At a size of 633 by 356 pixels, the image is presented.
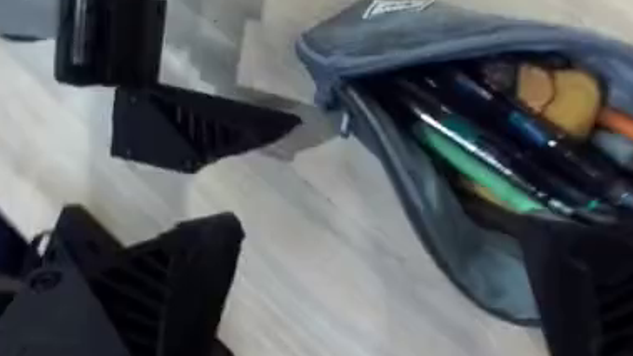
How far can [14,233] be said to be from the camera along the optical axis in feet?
1.97

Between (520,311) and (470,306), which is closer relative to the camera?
(520,311)

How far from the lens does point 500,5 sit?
1.133 ft

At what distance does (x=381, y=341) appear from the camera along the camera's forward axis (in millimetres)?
406

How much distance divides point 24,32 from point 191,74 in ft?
0.50

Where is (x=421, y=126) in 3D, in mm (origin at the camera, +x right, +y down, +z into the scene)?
(58, -29, 335)

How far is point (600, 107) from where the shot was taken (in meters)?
0.30

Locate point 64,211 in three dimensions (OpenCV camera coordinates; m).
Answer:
(-0.210, 0.028, 0.536)

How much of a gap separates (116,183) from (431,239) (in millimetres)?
320

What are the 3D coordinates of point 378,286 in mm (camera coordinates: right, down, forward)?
(41, 72, 404)

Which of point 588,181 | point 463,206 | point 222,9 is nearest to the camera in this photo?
point 588,181

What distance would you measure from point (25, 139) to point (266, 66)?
0.27 meters

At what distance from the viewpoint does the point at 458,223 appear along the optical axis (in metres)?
0.30

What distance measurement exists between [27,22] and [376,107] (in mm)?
181

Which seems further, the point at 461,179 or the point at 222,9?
the point at 222,9

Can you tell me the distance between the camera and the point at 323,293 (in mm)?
426

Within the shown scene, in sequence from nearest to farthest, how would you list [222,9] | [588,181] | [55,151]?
[588,181], [222,9], [55,151]

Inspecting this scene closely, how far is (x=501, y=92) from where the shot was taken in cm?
31.0

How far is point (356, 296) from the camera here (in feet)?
1.35

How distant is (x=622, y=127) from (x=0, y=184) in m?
0.54

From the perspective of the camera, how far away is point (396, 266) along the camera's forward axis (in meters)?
0.40

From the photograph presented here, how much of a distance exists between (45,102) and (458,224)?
1.328 feet

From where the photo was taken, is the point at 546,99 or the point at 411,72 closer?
the point at 546,99
